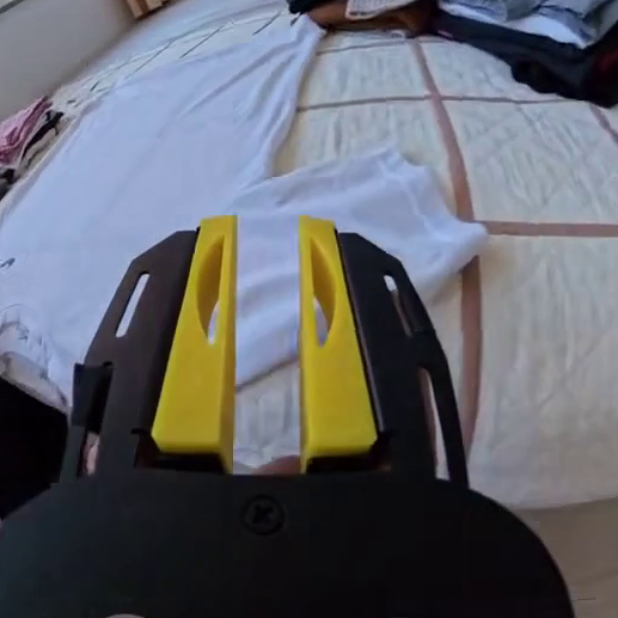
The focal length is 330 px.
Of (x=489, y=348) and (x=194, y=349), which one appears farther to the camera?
(x=489, y=348)

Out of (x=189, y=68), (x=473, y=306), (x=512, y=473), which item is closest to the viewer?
(x=512, y=473)

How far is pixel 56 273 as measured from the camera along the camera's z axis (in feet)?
0.963

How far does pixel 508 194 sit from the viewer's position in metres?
0.215

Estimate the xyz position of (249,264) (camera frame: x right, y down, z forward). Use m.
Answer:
(-0.044, -0.032, 0.242)

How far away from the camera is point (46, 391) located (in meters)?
0.299

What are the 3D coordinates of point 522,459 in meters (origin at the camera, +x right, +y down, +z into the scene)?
(0.112, 0.081, 0.148)

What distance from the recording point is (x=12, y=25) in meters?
0.728

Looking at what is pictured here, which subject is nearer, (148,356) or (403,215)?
(148,356)

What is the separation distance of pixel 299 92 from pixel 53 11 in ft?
5.743

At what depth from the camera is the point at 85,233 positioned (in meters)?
0.312

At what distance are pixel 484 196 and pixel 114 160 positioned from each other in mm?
451

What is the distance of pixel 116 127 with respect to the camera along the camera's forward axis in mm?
454

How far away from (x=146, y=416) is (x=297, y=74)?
18.12 inches

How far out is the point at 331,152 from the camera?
281 millimetres

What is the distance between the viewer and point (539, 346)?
167 mm

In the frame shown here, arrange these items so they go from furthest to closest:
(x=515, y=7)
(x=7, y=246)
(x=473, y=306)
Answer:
(x=7, y=246) → (x=515, y=7) → (x=473, y=306)

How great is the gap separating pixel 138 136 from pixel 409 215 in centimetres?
41.0

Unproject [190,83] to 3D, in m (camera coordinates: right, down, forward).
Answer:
(-0.203, -0.394, 0.475)

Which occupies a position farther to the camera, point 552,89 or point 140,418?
point 552,89

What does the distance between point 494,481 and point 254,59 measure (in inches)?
24.83

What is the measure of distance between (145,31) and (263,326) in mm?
1623

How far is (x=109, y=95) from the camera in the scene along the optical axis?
595mm
